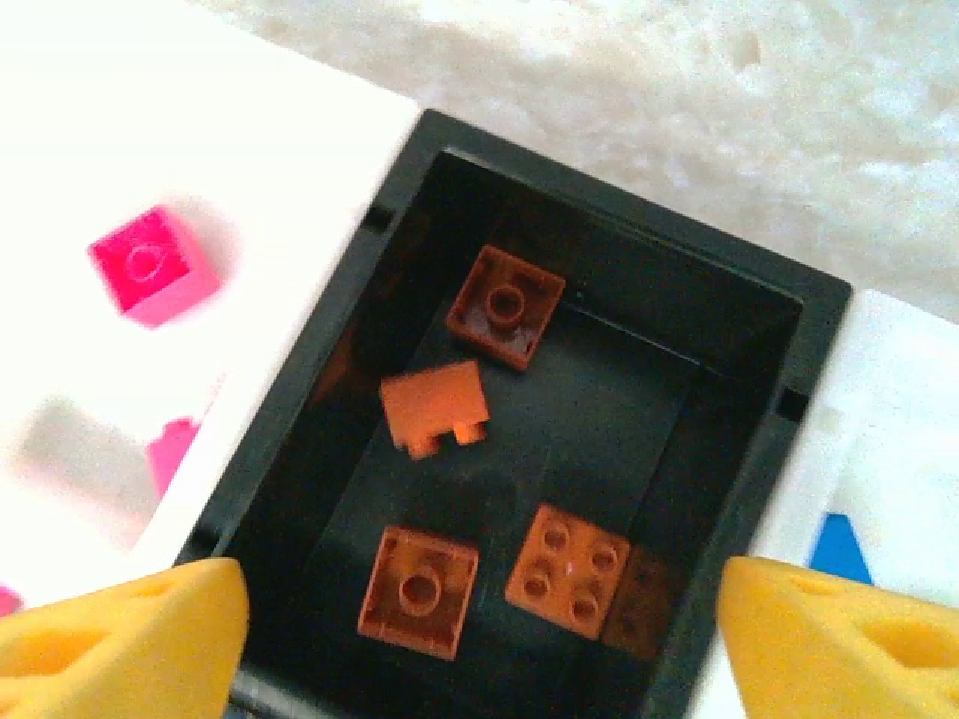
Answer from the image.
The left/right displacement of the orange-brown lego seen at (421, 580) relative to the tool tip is 0.019 m left.
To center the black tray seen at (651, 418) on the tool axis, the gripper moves 0.062 m right and 0.038 m down.
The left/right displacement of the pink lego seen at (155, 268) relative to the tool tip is 0.118 m left.
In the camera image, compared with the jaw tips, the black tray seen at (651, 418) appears higher.
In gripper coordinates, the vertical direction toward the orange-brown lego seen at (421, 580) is down.
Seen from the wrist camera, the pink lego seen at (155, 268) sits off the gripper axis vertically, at 0.012 m up.
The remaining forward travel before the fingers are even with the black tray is 0.116 m.
